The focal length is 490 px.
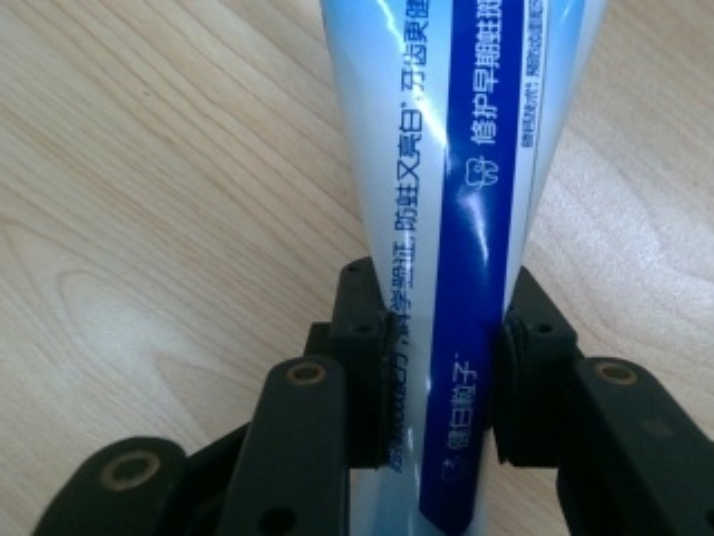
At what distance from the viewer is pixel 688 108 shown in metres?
0.13

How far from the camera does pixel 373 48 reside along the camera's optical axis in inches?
2.79

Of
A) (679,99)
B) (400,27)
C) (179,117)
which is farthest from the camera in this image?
(179,117)

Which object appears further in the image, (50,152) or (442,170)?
(50,152)

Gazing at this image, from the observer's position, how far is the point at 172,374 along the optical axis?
16.1cm

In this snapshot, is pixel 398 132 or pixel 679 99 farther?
pixel 679 99

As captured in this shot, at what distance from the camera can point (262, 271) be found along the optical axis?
0.16 metres

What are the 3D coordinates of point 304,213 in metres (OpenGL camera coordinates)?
(-0.016, 0.017, -0.153)

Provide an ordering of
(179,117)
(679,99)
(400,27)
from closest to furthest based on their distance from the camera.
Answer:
(400,27)
(679,99)
(179,117)

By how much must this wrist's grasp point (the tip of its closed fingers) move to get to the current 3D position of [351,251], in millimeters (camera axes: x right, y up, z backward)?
(-17, 12, -39)

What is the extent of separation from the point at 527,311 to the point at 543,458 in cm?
2.4

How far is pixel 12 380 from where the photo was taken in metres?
0.17

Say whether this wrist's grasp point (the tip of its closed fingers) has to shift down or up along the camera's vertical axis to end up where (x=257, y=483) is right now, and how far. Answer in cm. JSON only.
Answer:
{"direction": "down", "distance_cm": 1.6}

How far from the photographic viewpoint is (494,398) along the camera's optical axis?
8.2cm

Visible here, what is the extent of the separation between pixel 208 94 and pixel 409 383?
0.396 ft

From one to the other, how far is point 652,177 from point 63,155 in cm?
18.6

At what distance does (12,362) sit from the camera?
6.74 inches

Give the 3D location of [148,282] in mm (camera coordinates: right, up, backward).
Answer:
(-68, -5, -162)

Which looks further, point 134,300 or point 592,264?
point 134,300

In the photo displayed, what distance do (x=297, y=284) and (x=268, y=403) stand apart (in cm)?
9.1

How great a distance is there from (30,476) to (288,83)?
0.517 ft

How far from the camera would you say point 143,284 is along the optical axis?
0.16m

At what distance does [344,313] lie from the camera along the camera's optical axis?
80 mm

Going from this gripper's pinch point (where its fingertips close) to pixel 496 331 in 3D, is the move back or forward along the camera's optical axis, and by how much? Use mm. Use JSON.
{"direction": "back", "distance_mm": 33}

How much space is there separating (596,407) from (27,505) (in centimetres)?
19.1

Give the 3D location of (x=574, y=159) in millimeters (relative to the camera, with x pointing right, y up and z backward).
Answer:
(64, 32, -139)

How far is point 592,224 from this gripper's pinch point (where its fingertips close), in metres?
0.06
